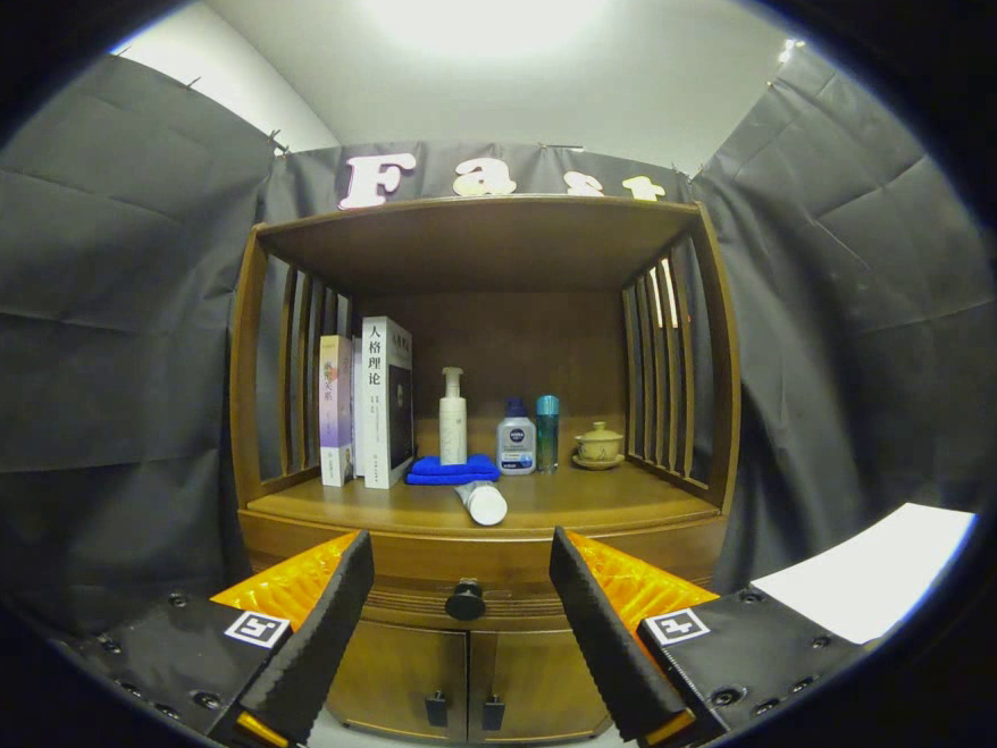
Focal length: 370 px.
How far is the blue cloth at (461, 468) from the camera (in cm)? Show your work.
Real size ≈ 13.3 cm
Edge pixels: (407, 472), (497, 467)
Apparent size = √((497 - 407)² + (472 - 467)²) = 90 px
Distance = focal length × real size / apparent size = 370 × 13.3 / 90 = 54.7 cm
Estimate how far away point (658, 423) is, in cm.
52.3
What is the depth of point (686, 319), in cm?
42.8
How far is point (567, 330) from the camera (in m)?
0.696
